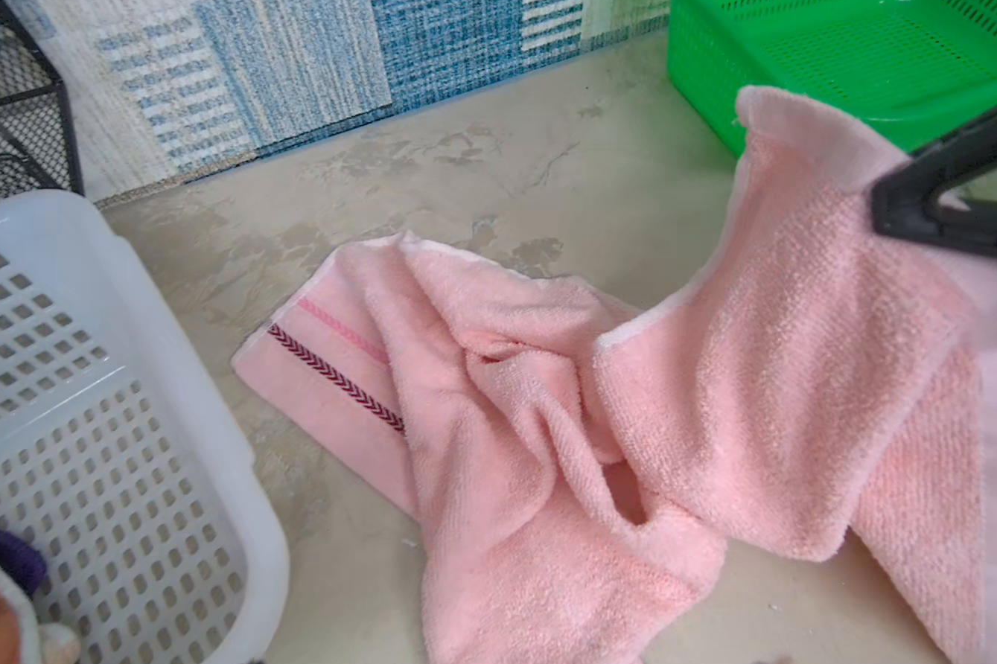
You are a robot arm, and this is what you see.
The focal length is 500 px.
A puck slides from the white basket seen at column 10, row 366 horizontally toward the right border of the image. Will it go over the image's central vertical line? Yes
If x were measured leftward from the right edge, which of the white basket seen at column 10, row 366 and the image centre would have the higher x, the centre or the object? The object
